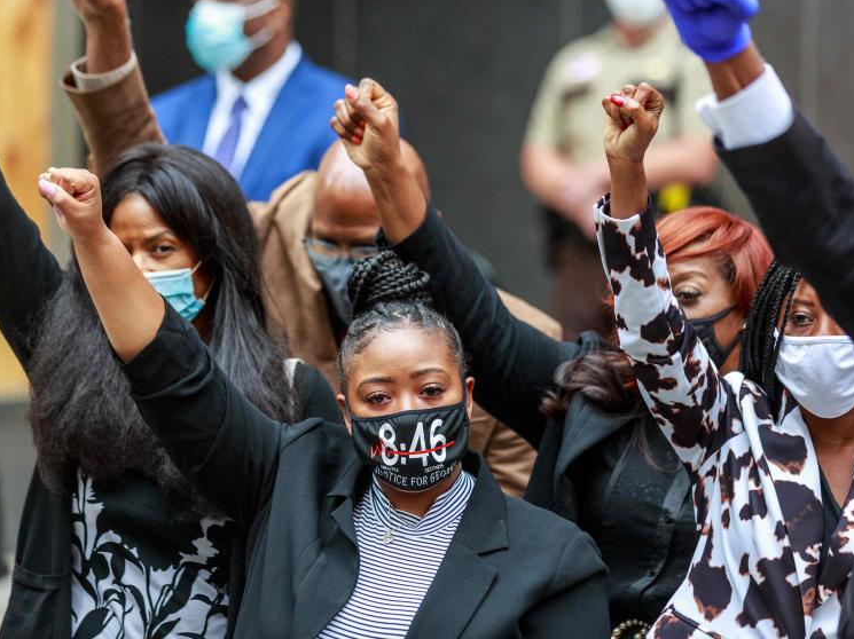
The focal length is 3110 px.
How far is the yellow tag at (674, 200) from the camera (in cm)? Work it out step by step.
Endpoints: (657, 198), (691, 198)
Real size ≈ 14.1 cm
Size in pixels = 691 - 657 = 34 px
Distance from the camera = focal length * real size / size in pixels = 3110 * 14.1 / 34 = 1289.7 cm
